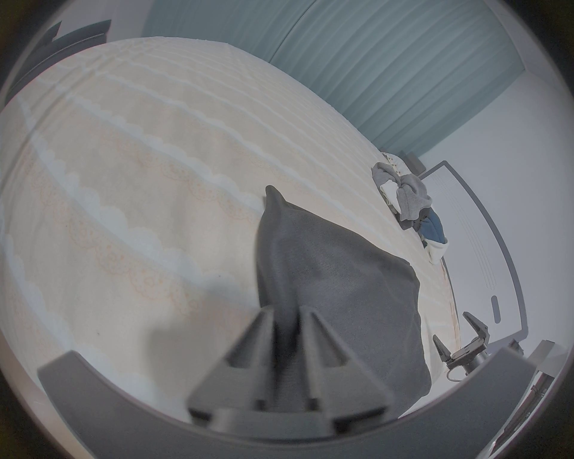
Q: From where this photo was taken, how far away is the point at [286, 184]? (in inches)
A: 6.8 inches.
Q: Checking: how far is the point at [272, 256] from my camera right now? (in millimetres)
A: 110 millimetres.
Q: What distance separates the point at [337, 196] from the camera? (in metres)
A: 0.230 metres.
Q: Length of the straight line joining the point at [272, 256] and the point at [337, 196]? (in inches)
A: 6.5 inches.
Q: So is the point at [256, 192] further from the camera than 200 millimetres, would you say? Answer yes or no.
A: No.
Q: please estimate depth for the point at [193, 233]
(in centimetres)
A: 9.5 centimetres.
